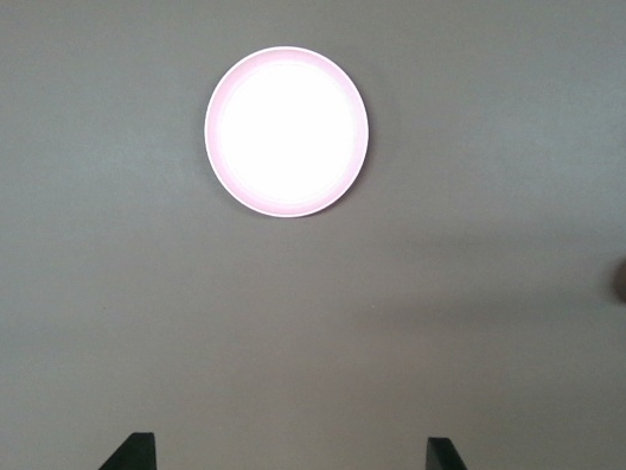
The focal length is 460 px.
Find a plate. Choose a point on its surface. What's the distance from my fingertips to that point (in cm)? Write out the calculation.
Where the fingertips would meet: pixel (291, 463), depth ≈ 16.4 cm
Plate: pixel (286, 131), depth ≈ 57.1 cm
Ahead = object depth - fingertip depth = 57.1 - 16.4 = 40.7 cm
Right of the fingertips ≈ -3.2 cm
Down from the fingertips ≈ -26.0 cm
Straight-line distance = √(ahead² + right² + down²) = √(40.7² + (-3.2)² + (-26.0)²) = 48.4 cm
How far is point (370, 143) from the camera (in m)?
0.578
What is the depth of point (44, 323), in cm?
63.0
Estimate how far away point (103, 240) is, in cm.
60.5
